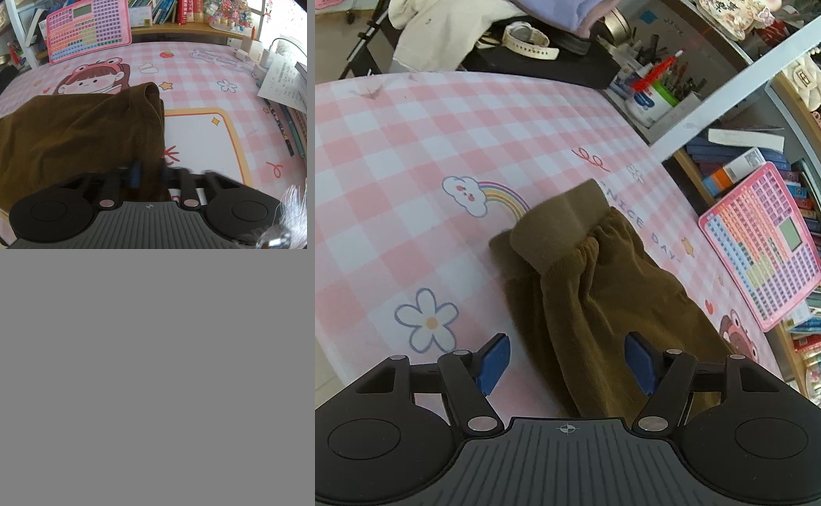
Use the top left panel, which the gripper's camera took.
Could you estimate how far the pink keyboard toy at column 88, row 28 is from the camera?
Roughly 0.357 m.

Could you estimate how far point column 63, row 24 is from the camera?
Roughly 0.336 m.

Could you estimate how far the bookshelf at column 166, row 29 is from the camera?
Roughly 0.388 m.

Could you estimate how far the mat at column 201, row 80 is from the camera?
Roughly 0.259 m.

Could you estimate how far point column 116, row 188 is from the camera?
Roughly 0.067 m.

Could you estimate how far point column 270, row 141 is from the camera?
Roughly 0.165 m.

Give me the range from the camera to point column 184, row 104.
Roughly 0.223 m.

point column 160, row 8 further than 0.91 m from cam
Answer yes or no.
no

